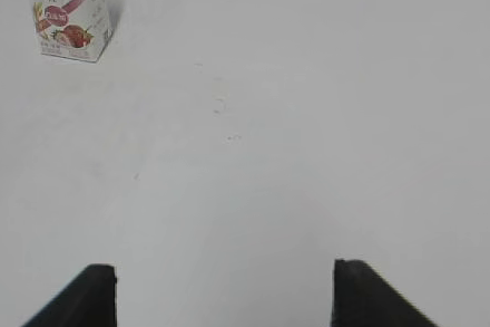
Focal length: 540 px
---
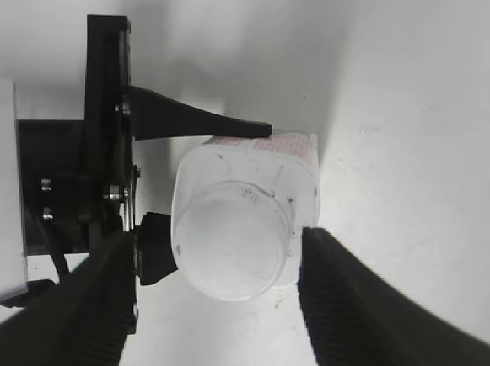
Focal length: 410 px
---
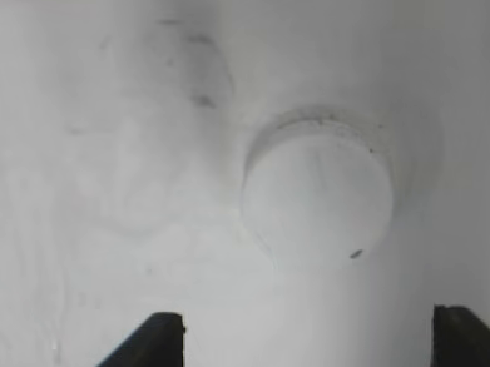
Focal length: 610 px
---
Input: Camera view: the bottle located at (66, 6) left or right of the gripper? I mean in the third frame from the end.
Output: Pretty sure it's left.
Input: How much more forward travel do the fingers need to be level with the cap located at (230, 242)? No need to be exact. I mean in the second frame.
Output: Roughly 2 centimetres ahead of the tips.
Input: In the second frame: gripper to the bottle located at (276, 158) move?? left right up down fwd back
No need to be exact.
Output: Go 2 centimetres to the right, 1 centimetre up and 5 centimetres forward.
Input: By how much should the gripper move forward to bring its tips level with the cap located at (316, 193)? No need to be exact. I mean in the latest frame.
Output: 5 centimetres along the approach axis.
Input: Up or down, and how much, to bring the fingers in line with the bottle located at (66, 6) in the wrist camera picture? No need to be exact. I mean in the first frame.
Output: Jog 2 centimetres up.
